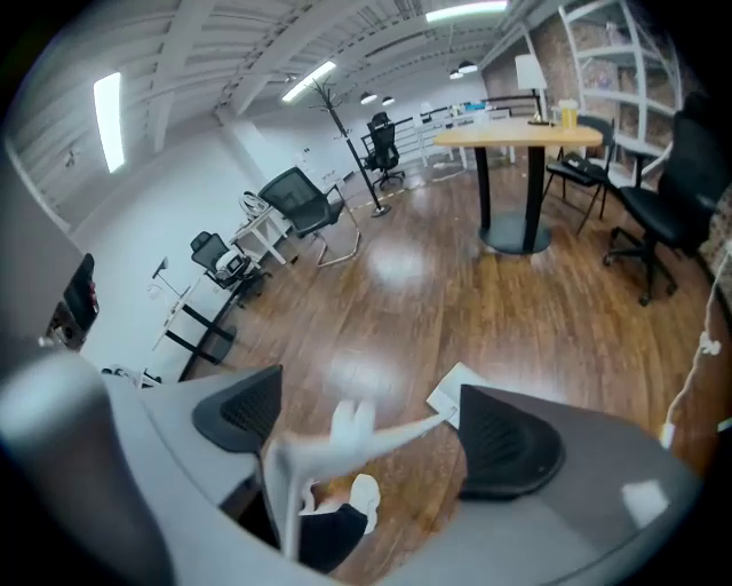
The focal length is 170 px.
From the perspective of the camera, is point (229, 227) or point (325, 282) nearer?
point (325, 282)

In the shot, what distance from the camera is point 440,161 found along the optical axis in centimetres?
256.5

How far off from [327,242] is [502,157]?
2.920 m

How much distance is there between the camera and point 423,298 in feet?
3.366

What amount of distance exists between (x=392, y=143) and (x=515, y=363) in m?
3.035

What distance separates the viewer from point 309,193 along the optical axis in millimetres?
1273

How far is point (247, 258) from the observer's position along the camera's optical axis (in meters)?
1.951

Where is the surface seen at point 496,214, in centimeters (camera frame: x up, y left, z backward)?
(59.5, -103.7, -114.9)

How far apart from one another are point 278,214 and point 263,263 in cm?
107.6

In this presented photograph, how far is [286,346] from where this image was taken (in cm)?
125.4

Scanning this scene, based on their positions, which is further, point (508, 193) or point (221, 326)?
point (221, 326)

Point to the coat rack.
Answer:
(347, 134)

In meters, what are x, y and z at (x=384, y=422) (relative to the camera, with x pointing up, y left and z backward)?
(-0.620, -0.071, -0.668)

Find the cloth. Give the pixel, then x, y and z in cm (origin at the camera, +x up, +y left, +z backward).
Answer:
(455, 394), at (-42.8, -34.7, -58.4)

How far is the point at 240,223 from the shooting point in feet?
8.128

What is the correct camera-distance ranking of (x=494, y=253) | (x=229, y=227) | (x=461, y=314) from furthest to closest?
(x=229, y=227) > (x=494, y=253) > (x=461, y=314)

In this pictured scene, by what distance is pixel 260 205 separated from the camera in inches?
79.94

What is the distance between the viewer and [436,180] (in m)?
2.098

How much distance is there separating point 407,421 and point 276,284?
2064 millimetres
